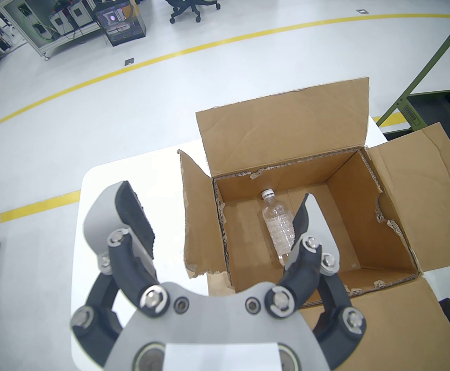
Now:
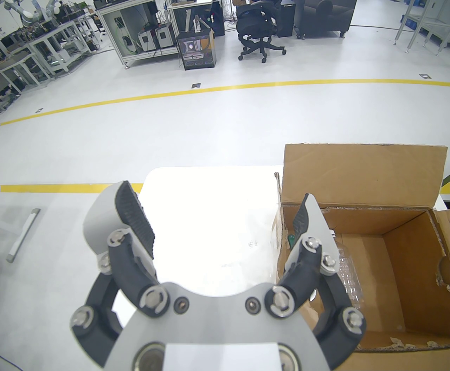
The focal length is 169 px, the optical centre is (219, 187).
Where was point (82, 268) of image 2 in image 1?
[62, 288]
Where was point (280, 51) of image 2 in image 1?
[214, 6]
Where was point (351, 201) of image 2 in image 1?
[279, 158]
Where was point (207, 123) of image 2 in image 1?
[151, 102]
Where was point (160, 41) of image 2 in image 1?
[77, 20]
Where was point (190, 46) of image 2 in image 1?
[112, 18]
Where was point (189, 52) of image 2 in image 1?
[112, 25]
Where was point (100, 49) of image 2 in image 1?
[14, 46]
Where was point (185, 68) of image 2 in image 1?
[113, 44]
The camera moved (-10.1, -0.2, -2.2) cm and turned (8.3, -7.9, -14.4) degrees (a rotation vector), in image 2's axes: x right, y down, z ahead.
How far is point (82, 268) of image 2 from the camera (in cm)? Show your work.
Match in image 1: (62, 288)
Lens distortion: too large to triangulate
Estimated depth ≈ 111.7 cm
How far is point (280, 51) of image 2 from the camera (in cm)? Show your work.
Match in image 1: (214, 6)
Lens distortion: too large to triangulate
Estimated depth ≈ 242.9 cm
